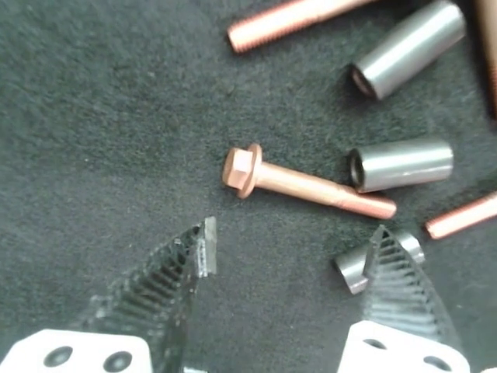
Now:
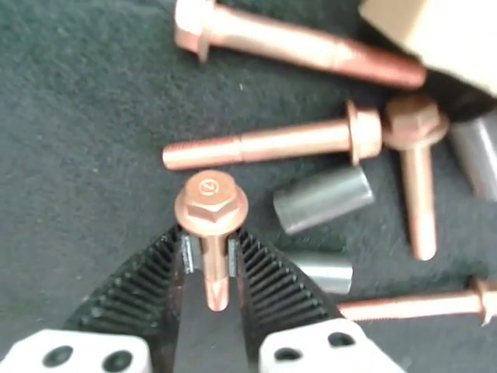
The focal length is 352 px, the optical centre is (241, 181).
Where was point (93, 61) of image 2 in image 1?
out of view
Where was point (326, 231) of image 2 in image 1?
[405, 119]
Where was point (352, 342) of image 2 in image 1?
on the gripper
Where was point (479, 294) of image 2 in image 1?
out of view
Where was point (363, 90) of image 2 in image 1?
out of view
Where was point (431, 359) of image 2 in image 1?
out of view
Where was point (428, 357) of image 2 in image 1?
out of view
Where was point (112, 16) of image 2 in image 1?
out of view
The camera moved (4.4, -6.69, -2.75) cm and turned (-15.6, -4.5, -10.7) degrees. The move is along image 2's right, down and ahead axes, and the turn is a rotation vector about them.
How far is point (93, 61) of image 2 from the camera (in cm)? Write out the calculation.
In image 1: out of view, so can't triangulate
Depth ≈ 11.5 cm
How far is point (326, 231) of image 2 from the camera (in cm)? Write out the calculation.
In image 1: (405, 119)
Lens distortion: small
Corrected for the turn = (405, 119) rotated by (15.6, 4.5, 10.7) degrees = (475, 48)
Shift in y = 48 − 231 = -183 px
Pixels from centre = 48 − 181 = -133 px
Depth = (focal length × move down − pixels from centre × move ahead) / shift = (352 × (-6.69) − (-133) × (-2.75)) / (-183) = (-2354.88 − 365.75) / (-183) = -2720.63 / (-183) = 14.9 cm
